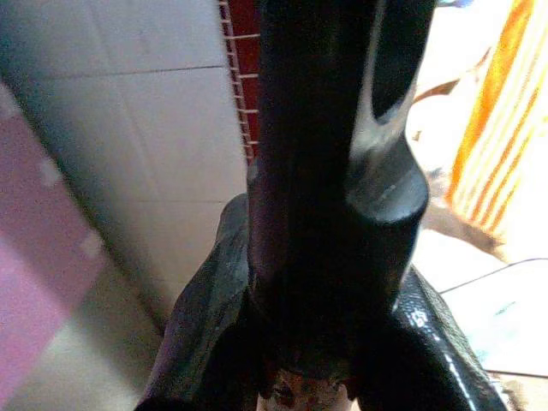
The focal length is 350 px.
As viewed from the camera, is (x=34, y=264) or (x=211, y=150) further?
(x=211, y=150)

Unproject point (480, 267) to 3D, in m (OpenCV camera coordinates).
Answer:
(0.637, 0.194, 1.078)

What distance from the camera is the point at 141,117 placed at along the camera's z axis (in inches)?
22.41

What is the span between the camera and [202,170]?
0.614 m

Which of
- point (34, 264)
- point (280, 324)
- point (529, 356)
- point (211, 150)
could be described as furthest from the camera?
point (529, 356)

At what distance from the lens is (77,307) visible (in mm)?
554

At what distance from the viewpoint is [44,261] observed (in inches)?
19.39

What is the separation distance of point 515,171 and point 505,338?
0.467m

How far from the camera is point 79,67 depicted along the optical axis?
533 mm

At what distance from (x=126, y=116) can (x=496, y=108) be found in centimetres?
96.3

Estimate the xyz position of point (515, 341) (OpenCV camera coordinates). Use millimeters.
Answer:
(619, 352, 894)

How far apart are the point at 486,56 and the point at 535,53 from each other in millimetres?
108

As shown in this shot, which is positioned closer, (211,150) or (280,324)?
(280,324)

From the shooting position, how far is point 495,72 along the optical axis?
0.943 metres

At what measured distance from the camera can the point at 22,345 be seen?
0.457 meters

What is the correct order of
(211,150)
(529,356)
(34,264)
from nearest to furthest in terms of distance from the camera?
(34,264), (211,150), (529,356)

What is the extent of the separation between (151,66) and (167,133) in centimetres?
10.8

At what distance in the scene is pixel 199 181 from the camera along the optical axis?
631 mm

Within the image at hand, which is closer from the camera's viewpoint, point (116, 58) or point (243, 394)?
point (243, 394)

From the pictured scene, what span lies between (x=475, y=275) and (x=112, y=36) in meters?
1.112

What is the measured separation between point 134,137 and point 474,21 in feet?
3.101

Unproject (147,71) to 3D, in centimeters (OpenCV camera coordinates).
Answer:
(-19.2, -20.0, 51.7)

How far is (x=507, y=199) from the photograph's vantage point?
104.0cm
